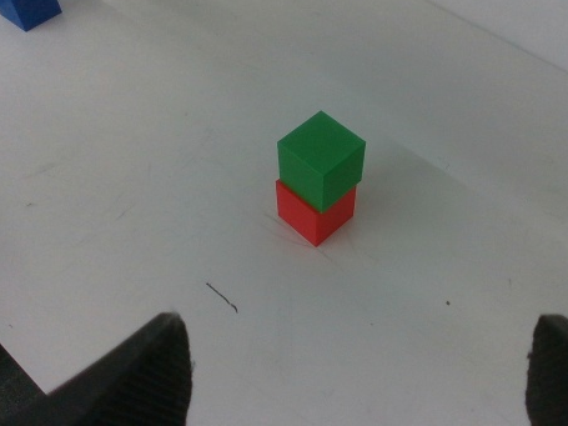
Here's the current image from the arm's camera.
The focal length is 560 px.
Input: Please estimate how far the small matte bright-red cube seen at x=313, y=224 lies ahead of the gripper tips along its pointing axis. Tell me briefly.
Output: About 346mm, forward only.
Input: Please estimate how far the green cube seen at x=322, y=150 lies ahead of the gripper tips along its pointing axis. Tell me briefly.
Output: About 321mm, forward only.
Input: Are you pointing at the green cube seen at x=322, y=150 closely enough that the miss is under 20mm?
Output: No
